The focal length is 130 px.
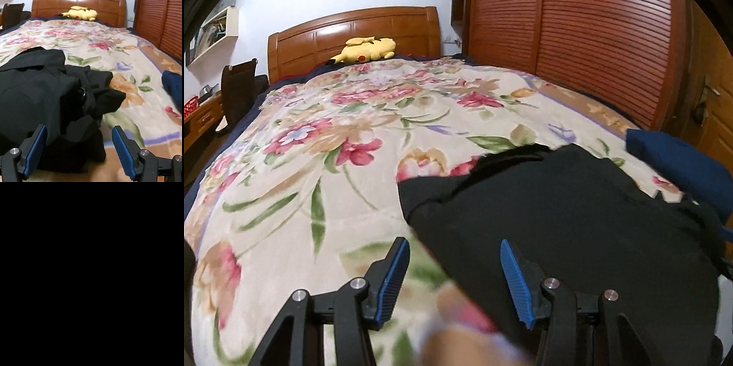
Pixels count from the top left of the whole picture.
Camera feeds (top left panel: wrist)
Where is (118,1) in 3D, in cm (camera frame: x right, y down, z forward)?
(46.3, -138.8, 157.8)

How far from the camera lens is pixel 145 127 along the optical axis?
9.40 inches

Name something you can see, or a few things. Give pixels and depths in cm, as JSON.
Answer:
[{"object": "bed", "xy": [123, 44], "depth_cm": 73.9}, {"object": "folded black garment", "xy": [21, 102], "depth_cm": 14.1}]

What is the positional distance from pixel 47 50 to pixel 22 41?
554 millimetres

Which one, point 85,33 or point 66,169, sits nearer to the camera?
point 66,169

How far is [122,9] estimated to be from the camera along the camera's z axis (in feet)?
5.343

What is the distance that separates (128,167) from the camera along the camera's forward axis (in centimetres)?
7.0

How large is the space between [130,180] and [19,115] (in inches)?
6.79

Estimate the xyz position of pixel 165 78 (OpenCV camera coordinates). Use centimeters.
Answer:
(23.6, -3.9, 34.6)

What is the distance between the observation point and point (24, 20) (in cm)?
148.4

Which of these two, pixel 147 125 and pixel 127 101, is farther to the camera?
pixel 127 101

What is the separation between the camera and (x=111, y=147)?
7.33 inches

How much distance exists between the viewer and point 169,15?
712mm

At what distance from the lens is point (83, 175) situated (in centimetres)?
14.3

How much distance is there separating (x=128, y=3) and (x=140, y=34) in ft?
2.642

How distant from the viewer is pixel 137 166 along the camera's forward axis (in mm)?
65

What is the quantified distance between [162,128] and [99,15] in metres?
1.870

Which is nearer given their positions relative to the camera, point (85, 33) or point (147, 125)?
point (147, 125)
